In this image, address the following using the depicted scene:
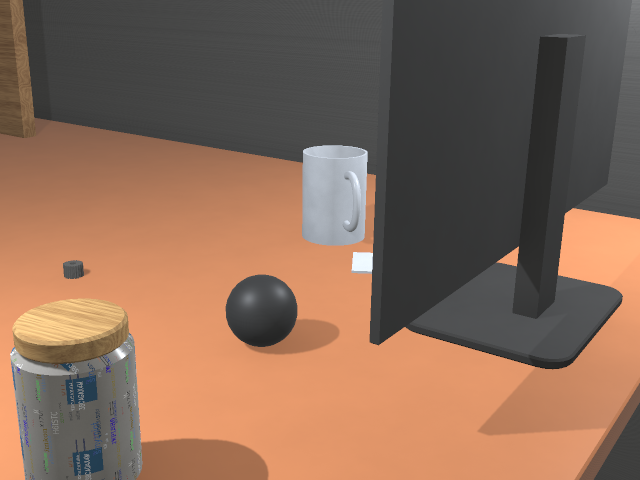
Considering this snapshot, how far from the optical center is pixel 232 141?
1.560m

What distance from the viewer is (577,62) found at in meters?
0.722

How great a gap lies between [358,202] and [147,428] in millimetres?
451

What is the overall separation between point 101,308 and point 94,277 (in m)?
0.396

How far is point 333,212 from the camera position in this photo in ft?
3.258

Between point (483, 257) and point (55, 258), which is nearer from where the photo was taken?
point (483, 257)

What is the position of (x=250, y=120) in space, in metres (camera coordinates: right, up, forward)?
(-0.136, 0.234, 1.520)

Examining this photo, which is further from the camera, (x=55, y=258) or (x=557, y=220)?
(x=55, y=258)

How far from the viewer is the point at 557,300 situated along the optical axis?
2.674ft

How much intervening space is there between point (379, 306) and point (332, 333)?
0.218m

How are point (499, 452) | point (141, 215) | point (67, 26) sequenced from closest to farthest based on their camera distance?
point (499, 452)
point (141, 215)
point (67, 26)

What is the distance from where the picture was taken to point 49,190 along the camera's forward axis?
1.250 metres

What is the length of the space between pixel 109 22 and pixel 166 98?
0.721ft

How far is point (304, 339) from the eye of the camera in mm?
739

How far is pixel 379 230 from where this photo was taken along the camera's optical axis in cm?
52.5

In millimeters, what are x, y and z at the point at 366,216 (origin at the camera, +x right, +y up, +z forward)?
(68, 34, 1136)

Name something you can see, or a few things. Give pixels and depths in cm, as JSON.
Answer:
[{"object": "ball", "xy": [261, 310], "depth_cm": 68.6}, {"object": "jar", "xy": [77, 392], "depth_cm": 46.7}]

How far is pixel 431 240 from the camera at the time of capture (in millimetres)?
590
